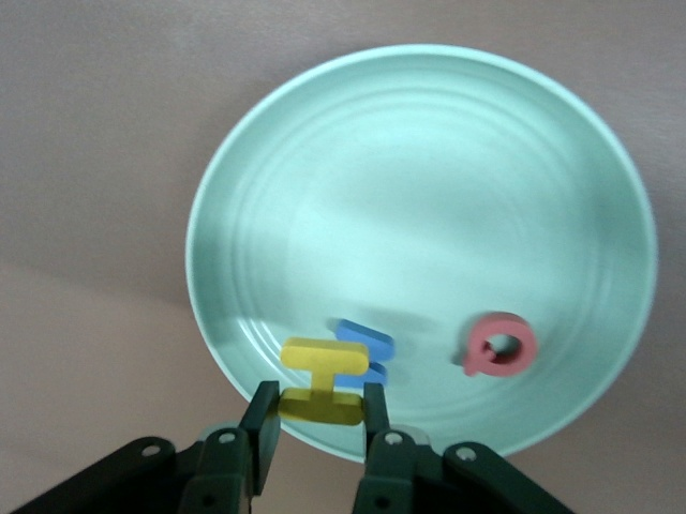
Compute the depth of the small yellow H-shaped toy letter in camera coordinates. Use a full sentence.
The depth of the small yellow H-shaped toy letter is 5.5 inches.
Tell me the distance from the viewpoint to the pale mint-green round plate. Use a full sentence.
The camera sees the pale mint-green round plate at a depth of 7.4 inches.
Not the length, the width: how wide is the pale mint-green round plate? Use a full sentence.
From the image, the width of the pale mint-green round plate is estimated at 7.5 inches.
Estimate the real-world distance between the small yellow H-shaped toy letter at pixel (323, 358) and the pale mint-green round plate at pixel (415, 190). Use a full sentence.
The distance from the small yellow H-shaped toy letter at pixel (323, 358) to the pale mint-green round plate at pixel (415, 190) is 3.5 inches.
